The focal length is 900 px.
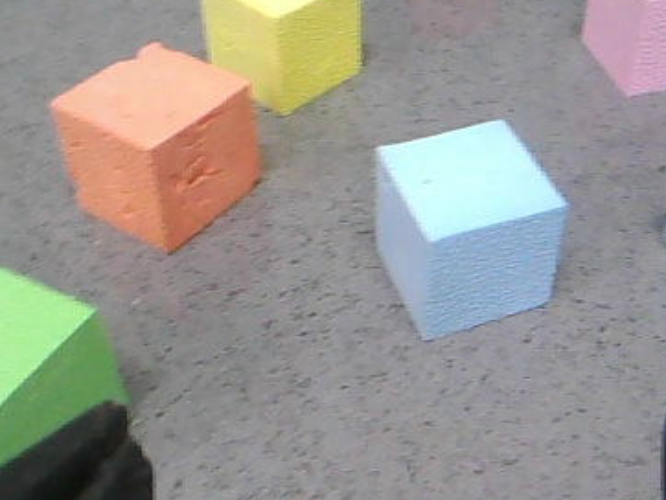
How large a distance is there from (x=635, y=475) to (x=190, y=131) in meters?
0.232

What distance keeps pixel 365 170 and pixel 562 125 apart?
112mm

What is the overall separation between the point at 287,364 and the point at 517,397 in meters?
0.095

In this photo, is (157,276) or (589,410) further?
(157,276)

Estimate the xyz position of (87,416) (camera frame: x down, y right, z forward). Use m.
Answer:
(0.018, -0.027, 0.102)

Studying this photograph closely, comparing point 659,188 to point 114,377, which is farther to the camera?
point 659,188

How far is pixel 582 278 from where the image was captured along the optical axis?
400mm

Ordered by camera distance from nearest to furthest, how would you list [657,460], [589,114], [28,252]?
[657,460]
[28,252]
[589,114]

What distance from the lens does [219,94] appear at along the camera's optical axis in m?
0.412

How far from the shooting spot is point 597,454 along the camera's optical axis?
33.4cm

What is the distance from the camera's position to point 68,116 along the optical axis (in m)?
0.407

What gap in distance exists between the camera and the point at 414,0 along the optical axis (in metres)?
0.581

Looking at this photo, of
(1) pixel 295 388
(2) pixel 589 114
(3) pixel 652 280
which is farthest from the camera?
(2) pixel 589 114

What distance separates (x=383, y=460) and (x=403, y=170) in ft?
0.382

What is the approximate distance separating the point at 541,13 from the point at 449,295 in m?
0.274

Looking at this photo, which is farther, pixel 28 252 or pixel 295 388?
pixel 28 252

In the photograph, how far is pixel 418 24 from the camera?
22.07 inches

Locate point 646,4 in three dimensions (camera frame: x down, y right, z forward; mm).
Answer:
(-127, 162, 457)

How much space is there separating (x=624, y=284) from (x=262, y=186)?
183 mm

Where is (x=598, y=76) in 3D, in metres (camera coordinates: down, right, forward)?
(-0.101, 0.153, 0.512)

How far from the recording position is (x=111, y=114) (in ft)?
1.320

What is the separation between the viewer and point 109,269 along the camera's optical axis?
42.2cm

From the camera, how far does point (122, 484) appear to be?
4.01 inches
